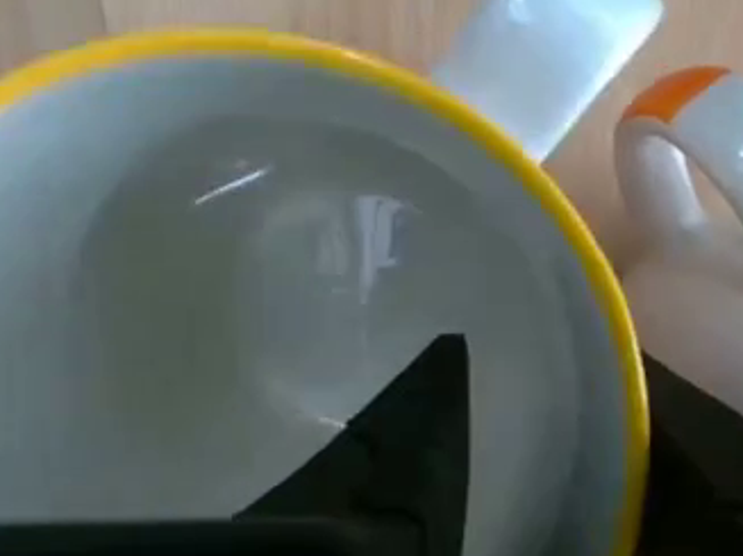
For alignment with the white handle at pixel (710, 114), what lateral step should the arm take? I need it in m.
Right 0.024 meters
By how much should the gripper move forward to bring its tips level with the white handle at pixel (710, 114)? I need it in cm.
0.7 centimeters
